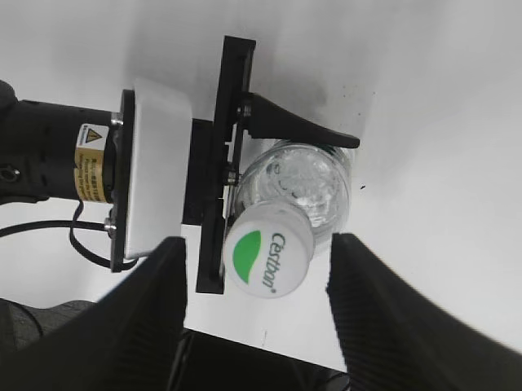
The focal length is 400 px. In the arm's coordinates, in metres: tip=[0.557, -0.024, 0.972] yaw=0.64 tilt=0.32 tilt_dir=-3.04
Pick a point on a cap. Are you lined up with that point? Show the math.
Cap: at (268, 250)
Spot straight below the gripper: (272, 241)
Offset right in the picture ≈ -0.002 m
Offset up in the picture ≈ -0.004 m
Picture right, in the arm's axes = (cos(yaw), sin(yaw)) = (cos(0.64), sin(0.64)) = (0.802, 0.597)
Picture up, in the arm's axes = (-sin(yaw), cos(yaw)) = (-0.597, 0.802)
Move = offset right × picture right + offset up × picture up = -0.002 × (0.802, 0.597) + (-0.004) × (-0.597, 0.802) = (0.001, -0.004) m
Target = tip + move = (0.557, -0.024) + (0.001, -0.004) = (0.558, -0.028) m
Length of the move = √(0.001² + (-0.004)²) = 0.004 m
Lined up (within 0.02 m)? 0.004 < 0.02, so yes
